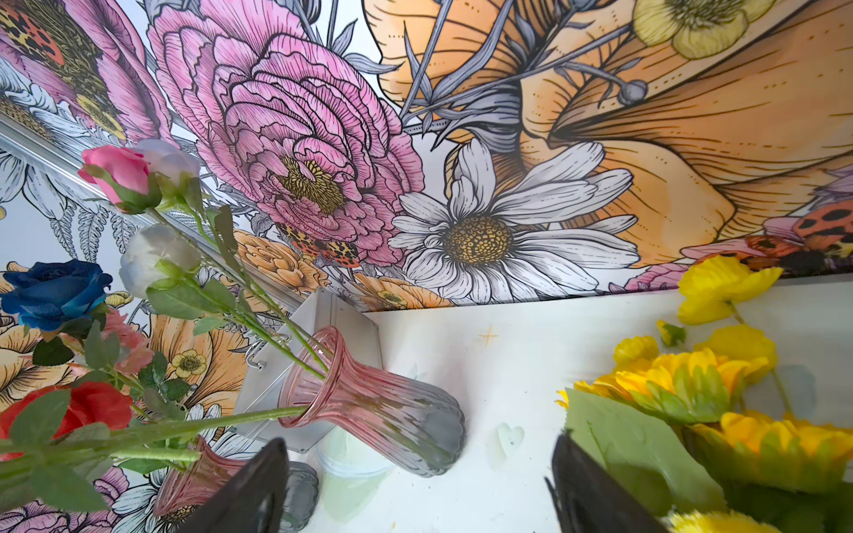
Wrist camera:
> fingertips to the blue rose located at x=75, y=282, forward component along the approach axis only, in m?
0.198 m.
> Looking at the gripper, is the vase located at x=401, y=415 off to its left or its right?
Left.
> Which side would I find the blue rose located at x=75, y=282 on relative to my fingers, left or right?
Left.
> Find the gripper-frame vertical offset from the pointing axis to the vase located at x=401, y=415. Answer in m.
0.188 m down.
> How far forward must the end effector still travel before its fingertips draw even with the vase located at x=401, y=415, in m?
0.172 m.
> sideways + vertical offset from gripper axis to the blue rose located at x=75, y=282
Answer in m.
0.342 m left, 0.047 m down.
